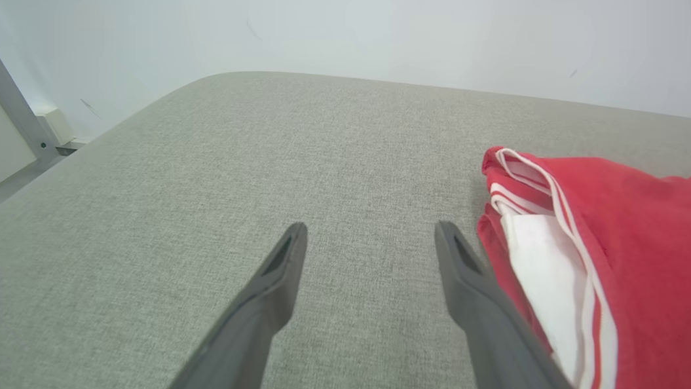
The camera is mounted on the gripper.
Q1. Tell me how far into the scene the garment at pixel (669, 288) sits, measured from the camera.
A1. About 135 mm.

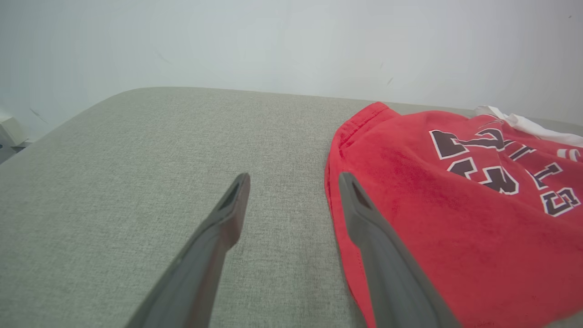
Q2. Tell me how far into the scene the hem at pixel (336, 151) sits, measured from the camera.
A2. About 231 mm.

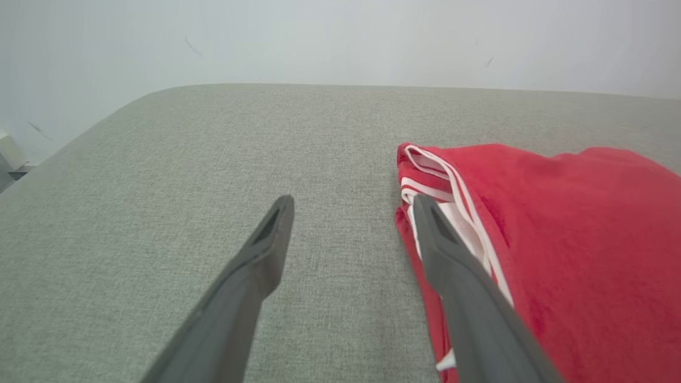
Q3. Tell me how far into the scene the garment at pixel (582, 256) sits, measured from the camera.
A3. About 153 mm.

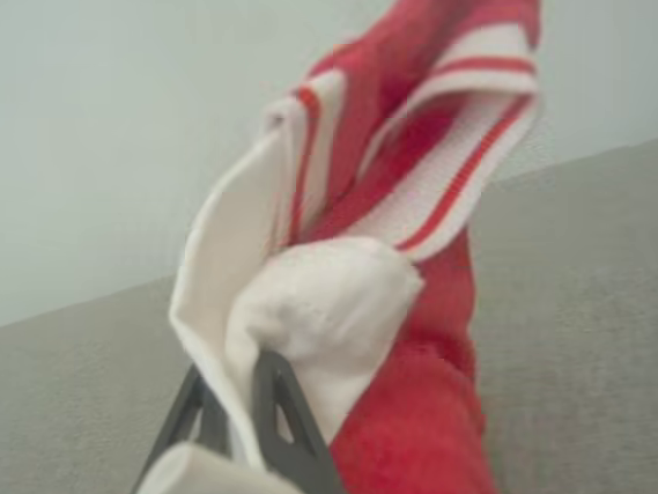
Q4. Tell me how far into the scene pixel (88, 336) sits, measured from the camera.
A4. About 400 mm.

